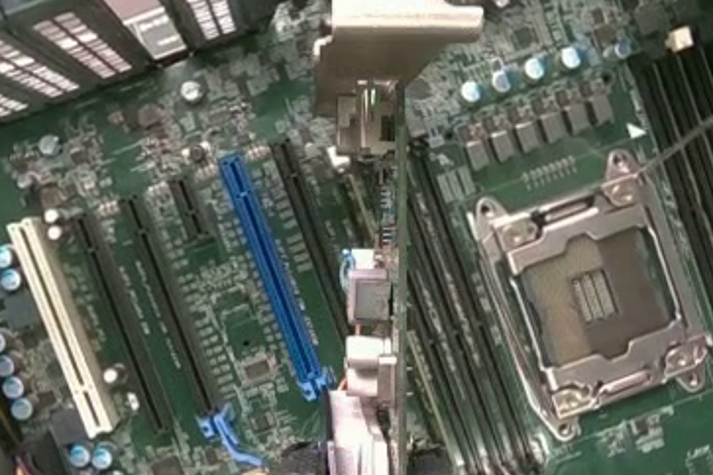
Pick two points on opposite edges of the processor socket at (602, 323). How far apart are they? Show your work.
True size: about 8.2 cm
Endpoints: (558, 202), (629, 395)
Size in pixels = sqrt((629 - 558)^2 + (395 - 202)^2) = 206 px
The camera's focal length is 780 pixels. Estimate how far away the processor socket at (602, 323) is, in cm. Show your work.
Distance = focal length * true size / size in pixels = 780 * 8.2 / 206 = 31.0 cm
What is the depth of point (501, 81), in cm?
29.6
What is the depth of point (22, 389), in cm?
29.7
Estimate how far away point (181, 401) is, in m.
0.302
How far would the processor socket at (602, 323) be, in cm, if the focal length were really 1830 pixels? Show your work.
Distance = focal length * true size / size in pixels = 1830 * 8.2 / 206 = 72.8 cm
